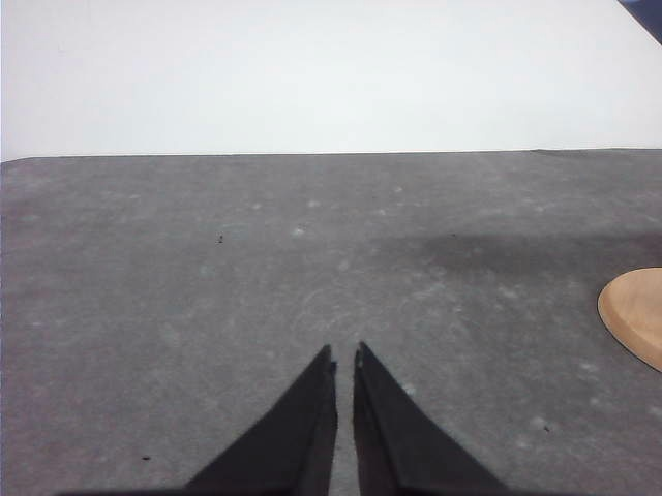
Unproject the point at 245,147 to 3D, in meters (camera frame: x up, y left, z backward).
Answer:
(0.152, 0.150, -0.715)

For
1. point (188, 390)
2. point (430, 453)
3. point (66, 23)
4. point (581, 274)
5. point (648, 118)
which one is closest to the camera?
point (430, 453)

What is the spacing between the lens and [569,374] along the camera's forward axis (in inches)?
12.12

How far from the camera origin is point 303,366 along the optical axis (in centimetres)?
31.0

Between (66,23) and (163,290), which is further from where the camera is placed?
(66,23)

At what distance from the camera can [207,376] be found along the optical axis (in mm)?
301

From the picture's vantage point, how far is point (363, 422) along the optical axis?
0.096 meters

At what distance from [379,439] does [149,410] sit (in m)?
0.236

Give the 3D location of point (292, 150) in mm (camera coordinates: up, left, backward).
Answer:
(149, 80, -723)

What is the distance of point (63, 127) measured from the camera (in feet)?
2.234

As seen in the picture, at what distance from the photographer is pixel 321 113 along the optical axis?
0.701 metres

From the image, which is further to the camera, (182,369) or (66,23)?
(66,23)

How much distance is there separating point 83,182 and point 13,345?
0.335m

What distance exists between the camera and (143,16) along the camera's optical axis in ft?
2.044

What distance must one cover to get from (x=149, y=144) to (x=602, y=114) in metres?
0.694

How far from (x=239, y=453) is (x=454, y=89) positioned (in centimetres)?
70.1

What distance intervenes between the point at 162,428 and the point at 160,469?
0.027 m

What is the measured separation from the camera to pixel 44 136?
685 mm

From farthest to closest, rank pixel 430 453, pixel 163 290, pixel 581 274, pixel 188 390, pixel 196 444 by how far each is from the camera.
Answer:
1. pixel 581 274
2. pixel 163 290
3. pixel 188 390
4. pixel 196 444
5. pixel 430 453

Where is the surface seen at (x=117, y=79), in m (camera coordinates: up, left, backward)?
(0.234, 0.315, -0.657)

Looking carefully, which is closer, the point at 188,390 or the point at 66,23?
the point at 188,390

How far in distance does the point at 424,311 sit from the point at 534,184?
13.45 inches

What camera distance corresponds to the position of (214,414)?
274 millimetres
